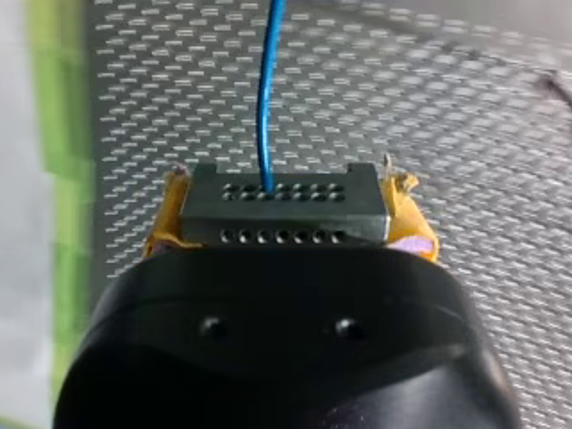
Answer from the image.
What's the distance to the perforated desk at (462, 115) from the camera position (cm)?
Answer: It's roughly 42.4 centimeters from the lens.
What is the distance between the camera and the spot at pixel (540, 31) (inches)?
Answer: 15.2 inches, roughly.
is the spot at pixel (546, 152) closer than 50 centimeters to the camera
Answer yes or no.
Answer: yes
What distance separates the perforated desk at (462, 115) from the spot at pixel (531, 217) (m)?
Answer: roughly 0.107 meters
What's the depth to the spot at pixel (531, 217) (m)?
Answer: Approximately 0.452 meters.
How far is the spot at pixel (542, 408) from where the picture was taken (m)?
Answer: Depth: 0.543 meters.
